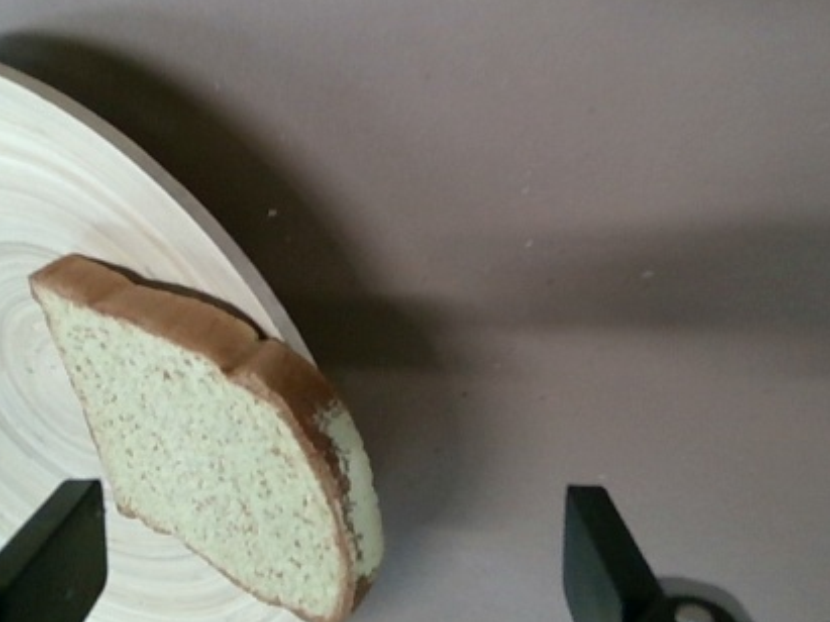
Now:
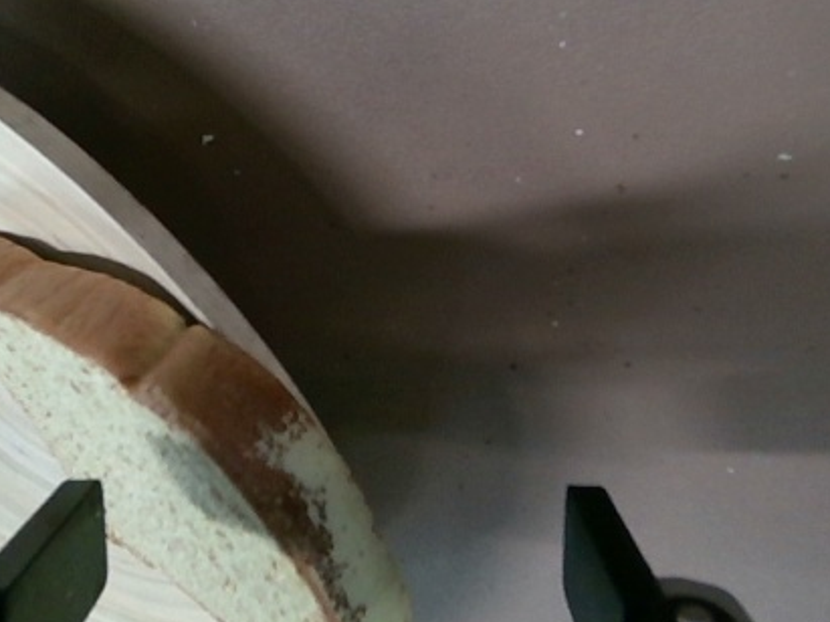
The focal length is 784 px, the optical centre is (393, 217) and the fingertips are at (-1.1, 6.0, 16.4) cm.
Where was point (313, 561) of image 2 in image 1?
[338, 496]
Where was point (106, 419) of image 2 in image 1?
[187, 399]
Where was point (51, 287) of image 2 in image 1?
[154, 303]
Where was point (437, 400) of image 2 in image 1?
[406, 416]
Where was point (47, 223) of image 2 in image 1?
[144, 256]
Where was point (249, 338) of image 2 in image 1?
[305, 351]
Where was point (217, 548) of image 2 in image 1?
[254, 496]
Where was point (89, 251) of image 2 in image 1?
[176, 281]
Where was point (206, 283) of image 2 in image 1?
[281, 311]
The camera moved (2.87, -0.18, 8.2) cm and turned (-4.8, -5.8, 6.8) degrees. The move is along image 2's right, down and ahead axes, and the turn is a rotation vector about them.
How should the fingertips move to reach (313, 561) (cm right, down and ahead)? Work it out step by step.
Match in image 1: (338, 496)
Lens distortion: small
With the camera's turn undone = (338, 496) rotated by (4.8, 5.8, -6.8) degrees = (446, 424)
Parallax in y = 424 - 561 = -137 px
Pixels from centre = 424 - 217 = 207 px
Depth = (focal length × move down - pixels from centre × move ahead) / parallax = (784 × (-0.18) - 207 × 8.2) / (-137) = (-141.12 - 1697.4) / (-137) = -1838.52 / (-137) = 13.4 cm
Right of the camera = (x - centre x) × depth / focal length = (313 - 393) × 13.4 / 784 = -1.4 cm
Down from the camera = (y - centre y) × depth / focal length = (561 - 217) × 13.4 / 784 = 5.9 cm
Offset = (right, down, depth) - fingertips = (-1.4, 5.9, 13.4) - (-1.1, 6.0, 16.4) = (-0.3, -0.1, -3.0) cm
Between the fingers? maybe
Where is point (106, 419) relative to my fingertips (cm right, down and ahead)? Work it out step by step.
Match in image 1: (187, 399)
Lens distortion: small
With the camera's turn undone = (187, 399) rotated by (4.8, 5.8, -6.8) degrees = (291, 346)
Parallax in x = 291 - 106 = 185 px
Pixels from centre = 291 - 393 = -102 px
Depth = (focal length × move right - pixels from centre × move ahead) / parallax = (784 × 2.87 - (-102) × 8.2) / 185 = (2250.08 - (-836.4)) / 185 = 3086.48 / 185 = 16.7 cm
Right of the camera = (x - centre x) × depth / focal length = (106 - 393) × 16.7 / 784 = -6.1 cm
Down from the camera = (y - centre y) × depth / focal length = (419 - 217) × 16.7 / 784 = 4.3 cm
Offset = (right, down, depth) - fingertips = (-6.1, 4.3, 16.7) - (-1.1, 6.0, 16.4) = (-5.0, -1.7, 0.3) cm
Between the fingers? no
